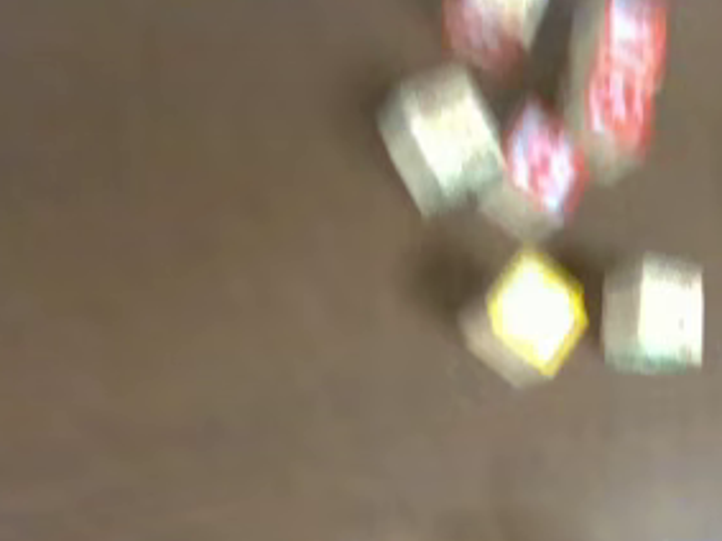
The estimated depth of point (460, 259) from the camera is 31.1 cm.
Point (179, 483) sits 27.1 cm from the camera.
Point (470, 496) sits 29.2 cm from the camera.
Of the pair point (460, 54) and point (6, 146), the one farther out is point (460, 54).
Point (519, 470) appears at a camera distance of 29.8 cm.
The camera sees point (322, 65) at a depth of 31.5 cm.
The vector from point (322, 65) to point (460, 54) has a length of 5.5 cm.
